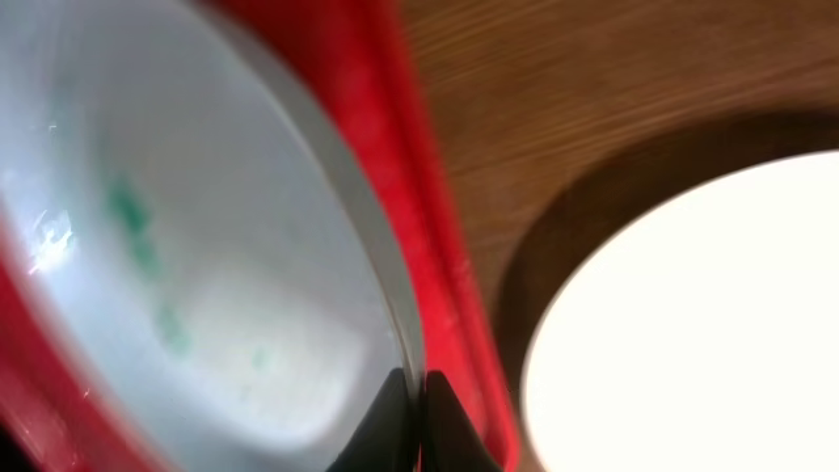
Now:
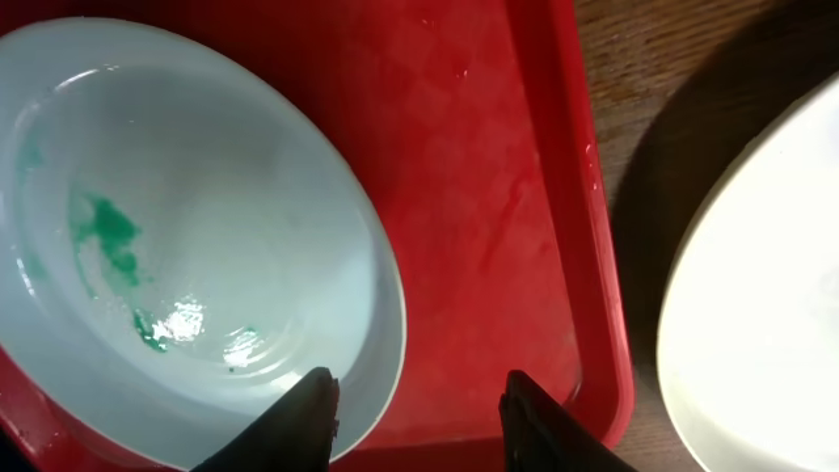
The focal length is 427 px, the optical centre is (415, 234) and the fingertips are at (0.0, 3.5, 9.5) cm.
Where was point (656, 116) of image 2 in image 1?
[521, 237]
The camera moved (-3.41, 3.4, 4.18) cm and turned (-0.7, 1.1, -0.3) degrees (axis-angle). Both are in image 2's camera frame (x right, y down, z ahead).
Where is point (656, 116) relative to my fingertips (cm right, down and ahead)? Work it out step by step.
Match in image 1: (521, 237)
Lens distortion: small
Without the rotation = (521, 237) rotated by (0.7, -1.1, 0.3) degrees = (512, 232)
Parallax in x = 512 - 656 = -144 px
Pixels from centre = 512 - 415 = 97 px
Depth = (focal length × move right - pixels from centre × move ahead) / parallax = (427 × (-3.41) - 97 × 4.18) / (-144) = (-1456.07 - 405.46) / (-144) = -1861.53 / (-144) = 12.9 cm
Right of the camera = (x - centre x) × depth / focal length = (656 - 415) × 12.9 / 427 = 7.3 cm
Down from the camera = (y - centre y) × depth / focal length = (116 - 234) × 12.9 / 427 = -3.6 cm
Offset = (right, down, depth) - fingertips = (7.3, -3.6, 12.9) - (0.0, 3.5, 9.5) = (7.3, -7.1, 3.4) cm
Between the fingers? no
